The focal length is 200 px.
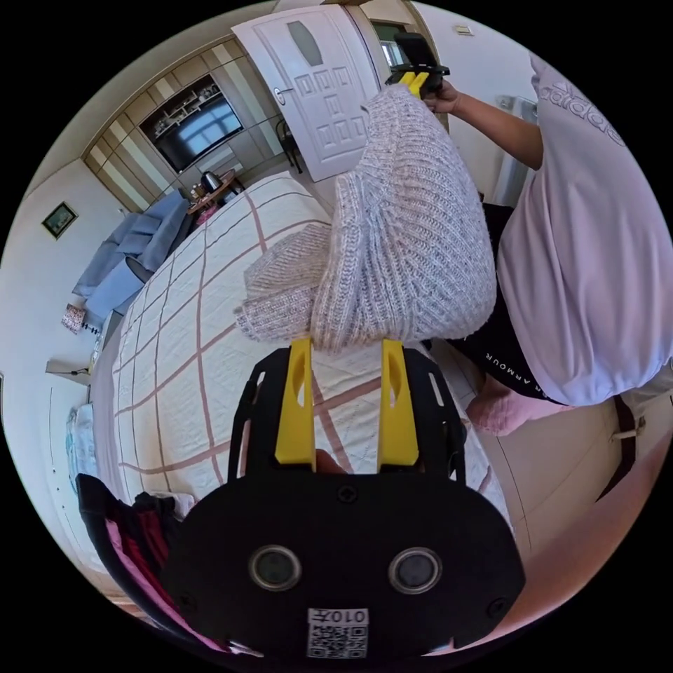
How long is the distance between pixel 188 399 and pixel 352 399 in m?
0.319

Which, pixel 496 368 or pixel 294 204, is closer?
pixel 496 368

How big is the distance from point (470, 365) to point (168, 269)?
1345mm

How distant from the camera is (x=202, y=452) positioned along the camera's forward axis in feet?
0.840

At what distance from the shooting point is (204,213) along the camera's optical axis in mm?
1506

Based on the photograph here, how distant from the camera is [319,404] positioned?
22.5 centimetres

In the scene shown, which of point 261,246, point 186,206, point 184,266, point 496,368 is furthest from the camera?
point 186,206

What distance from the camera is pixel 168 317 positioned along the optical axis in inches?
16.70

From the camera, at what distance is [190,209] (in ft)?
5.053

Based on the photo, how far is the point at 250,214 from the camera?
1.524 feet

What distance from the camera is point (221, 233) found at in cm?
49.2

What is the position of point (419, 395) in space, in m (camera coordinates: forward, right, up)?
(0.082, 0.036, -0.023)

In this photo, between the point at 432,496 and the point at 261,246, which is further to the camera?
the point at 261,246

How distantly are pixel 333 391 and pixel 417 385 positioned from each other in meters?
0.153

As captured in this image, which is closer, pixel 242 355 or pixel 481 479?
pixel 481 479

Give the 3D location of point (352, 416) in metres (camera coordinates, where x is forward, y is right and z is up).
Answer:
(0.217, 0.016, -0.083)

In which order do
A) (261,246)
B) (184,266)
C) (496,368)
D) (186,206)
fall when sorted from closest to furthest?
(496,368)
(261,246)
(184,266)
(186,206)

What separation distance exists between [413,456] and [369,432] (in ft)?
0.523

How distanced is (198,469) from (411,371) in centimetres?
37.8

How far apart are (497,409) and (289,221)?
2.170 ft

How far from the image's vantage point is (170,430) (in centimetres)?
29.6

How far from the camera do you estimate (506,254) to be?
222 millimetres

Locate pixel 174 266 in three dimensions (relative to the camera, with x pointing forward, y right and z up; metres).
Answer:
(0.563, -0.630, 0.294)
